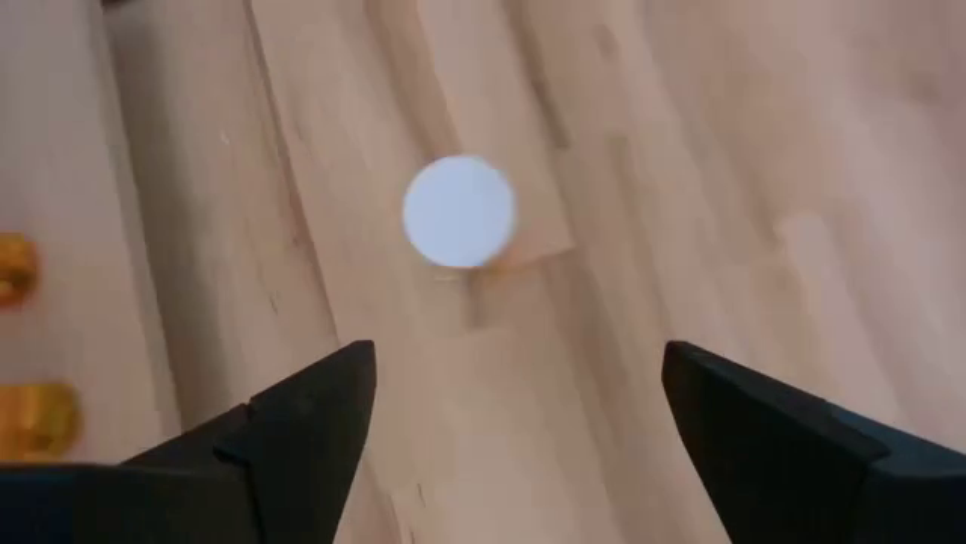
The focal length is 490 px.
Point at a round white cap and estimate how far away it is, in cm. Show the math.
Position in the image: (461, 201)
Edge pixels: (403, 211), (515, 211)
Size in the image = 515 - 403 = 112 px
Physical size: about 4.4 cm
Depth = focal length * physical size / size in the image = 490 * 4.4 / 112 = 19.2 cm
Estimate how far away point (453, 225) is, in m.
0.19
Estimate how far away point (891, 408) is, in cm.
23.1
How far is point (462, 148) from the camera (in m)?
0.27
